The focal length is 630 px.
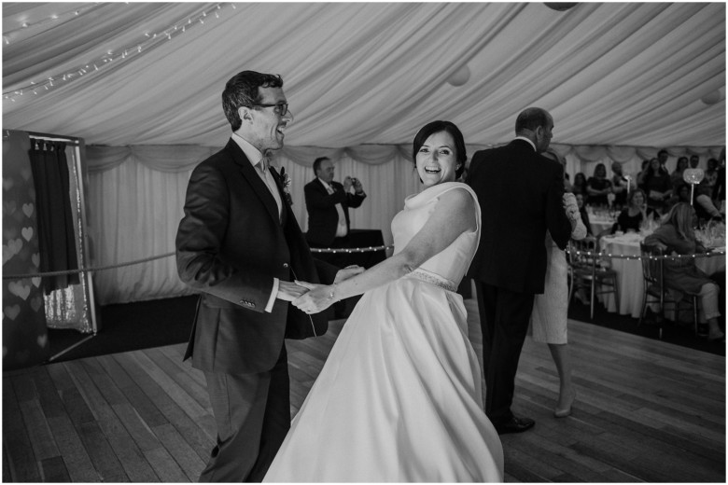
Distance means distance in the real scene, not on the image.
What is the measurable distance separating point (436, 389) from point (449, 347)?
0.15 m

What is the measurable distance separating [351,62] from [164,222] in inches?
159

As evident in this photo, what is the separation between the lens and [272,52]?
4.58 meters

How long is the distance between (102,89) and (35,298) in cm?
179

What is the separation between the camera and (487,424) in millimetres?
2016

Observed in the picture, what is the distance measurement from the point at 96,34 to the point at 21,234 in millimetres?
2398

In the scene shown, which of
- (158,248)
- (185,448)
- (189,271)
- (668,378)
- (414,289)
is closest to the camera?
(189,271)

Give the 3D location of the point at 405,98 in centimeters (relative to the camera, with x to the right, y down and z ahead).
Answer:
(44, -153, 669)

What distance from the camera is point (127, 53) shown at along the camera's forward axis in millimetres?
3791

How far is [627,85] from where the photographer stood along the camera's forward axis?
716cm

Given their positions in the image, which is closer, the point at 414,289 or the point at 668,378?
the point at 414,289

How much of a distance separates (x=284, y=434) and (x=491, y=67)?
4.87 m

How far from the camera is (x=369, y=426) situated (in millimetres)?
1865

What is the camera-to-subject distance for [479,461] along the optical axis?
194cm

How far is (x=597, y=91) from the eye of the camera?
7.30 m

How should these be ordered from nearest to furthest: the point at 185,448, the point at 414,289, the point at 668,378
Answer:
1. the point at 414,289
2. the point at 185,448
3. the point at 668,378

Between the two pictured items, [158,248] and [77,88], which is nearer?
[77,88]

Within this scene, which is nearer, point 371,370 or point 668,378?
point 371,370

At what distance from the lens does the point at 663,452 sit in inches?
121

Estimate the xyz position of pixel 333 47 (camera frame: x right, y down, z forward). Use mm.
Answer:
(-231, -1486, 4793)

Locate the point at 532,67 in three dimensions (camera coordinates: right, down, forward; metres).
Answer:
(1.65, -1.72, 6.20)

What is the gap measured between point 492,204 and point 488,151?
0.99ft

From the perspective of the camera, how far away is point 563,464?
2967 mm
